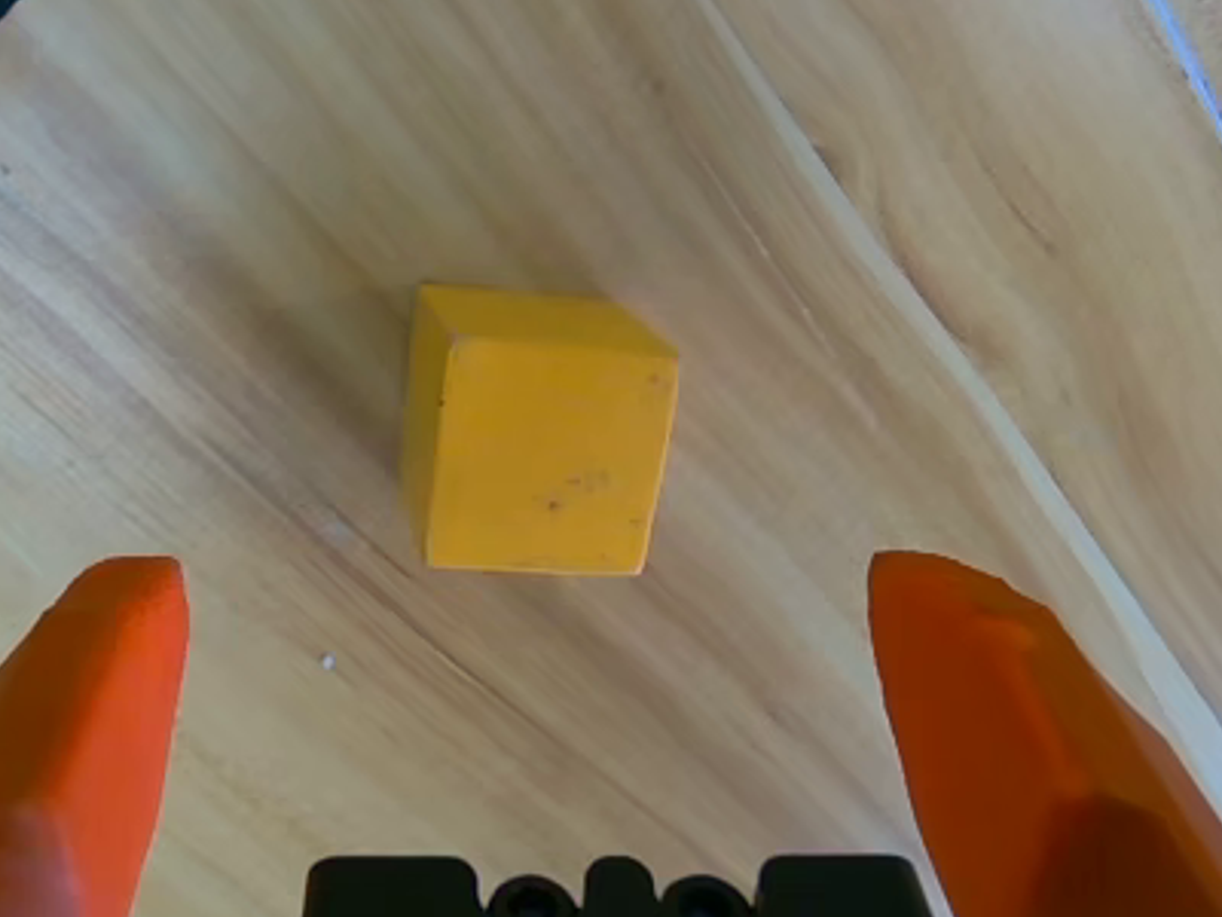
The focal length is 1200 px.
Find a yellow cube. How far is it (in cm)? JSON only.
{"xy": [542, 426], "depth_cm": 19.8}
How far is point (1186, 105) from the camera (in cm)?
23.6
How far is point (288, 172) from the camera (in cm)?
21.1
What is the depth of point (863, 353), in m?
0.245
